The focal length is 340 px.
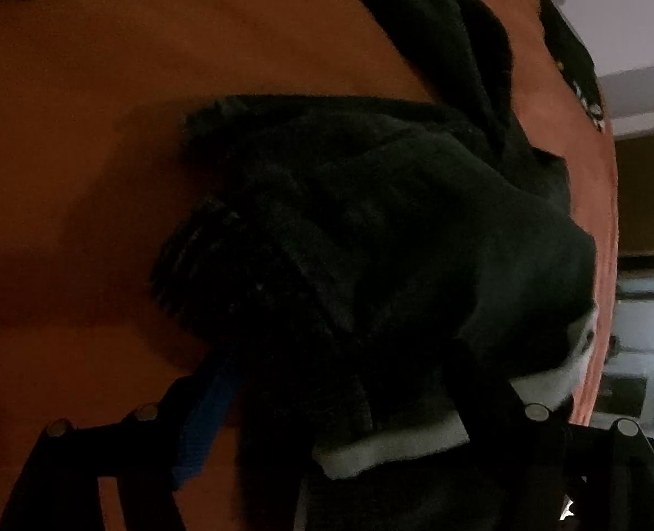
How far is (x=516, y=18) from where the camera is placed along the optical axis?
384 mm

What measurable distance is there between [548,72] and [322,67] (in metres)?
0.502

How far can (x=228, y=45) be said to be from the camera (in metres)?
0.162

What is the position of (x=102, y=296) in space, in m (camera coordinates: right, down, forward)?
(-0.101, 0.015, 0.130)

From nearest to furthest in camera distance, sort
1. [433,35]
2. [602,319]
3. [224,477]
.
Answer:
[224,477] < [433,35] < [602,319]

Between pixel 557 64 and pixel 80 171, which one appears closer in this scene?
pixel 80 171

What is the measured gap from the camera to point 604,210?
0.571 metres

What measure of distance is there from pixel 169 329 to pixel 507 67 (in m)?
0.362

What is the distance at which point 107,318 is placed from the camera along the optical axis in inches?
5.18

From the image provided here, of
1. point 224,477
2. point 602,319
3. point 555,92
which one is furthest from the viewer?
point 602,319

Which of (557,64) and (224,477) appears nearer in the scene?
(224,477)

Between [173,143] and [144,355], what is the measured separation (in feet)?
0.334

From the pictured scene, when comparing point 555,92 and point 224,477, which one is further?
point 555,92

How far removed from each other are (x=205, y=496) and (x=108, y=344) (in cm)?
10.1

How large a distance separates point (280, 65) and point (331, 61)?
0.041 meters

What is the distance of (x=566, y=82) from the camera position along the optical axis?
493mm

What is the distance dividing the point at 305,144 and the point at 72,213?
0.376 feet

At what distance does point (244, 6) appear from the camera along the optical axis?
0.542 feet

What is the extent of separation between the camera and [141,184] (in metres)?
0.141

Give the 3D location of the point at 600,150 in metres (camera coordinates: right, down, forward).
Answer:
(0.659, -0.272, 0.596)

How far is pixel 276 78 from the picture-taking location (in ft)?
0.590

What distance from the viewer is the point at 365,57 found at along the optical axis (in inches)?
8.52

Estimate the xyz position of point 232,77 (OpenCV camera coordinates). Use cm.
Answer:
(-5.4, -10.4, 16.5)
